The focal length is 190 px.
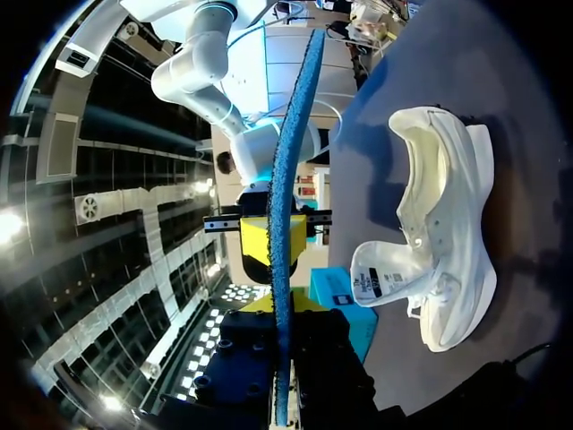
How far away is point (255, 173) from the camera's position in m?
0.35

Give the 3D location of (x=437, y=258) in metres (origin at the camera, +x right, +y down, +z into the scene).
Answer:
(0.129, 0.033, 0.120)

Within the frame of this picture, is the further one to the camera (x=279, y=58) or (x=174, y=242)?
(x=174, y=242)

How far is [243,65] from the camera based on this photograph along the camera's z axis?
4.405 ft

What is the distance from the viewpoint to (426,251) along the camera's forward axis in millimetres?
150

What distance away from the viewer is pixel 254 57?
1290 mm

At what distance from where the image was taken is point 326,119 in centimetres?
197.1

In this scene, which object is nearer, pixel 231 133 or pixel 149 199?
pixel 231 133

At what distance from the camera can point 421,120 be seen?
0.416ft

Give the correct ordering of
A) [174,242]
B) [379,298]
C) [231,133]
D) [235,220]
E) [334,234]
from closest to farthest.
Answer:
1. [379,298]
2. [235,220]
3. [231,133]
4. [334,234]
5. [174,242]

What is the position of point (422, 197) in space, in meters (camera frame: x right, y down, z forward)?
(0.157, -0.025, 0.175)

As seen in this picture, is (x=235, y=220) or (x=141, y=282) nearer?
(x=235, y=220)

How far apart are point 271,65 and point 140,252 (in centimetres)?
471.1

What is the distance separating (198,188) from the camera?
19.956ft

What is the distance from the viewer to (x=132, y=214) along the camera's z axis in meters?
3.44

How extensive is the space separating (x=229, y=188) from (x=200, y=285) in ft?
17.43

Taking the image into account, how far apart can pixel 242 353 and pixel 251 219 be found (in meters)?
0.09

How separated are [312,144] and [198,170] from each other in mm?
6662

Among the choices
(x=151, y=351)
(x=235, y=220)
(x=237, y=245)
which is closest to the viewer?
(x=235, y=220)

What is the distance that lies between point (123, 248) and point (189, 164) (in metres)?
3.58

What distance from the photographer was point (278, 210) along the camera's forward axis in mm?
64

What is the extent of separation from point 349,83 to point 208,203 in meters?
6.19

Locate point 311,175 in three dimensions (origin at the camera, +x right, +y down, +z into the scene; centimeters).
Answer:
(29.0, -49.5, 206.6)
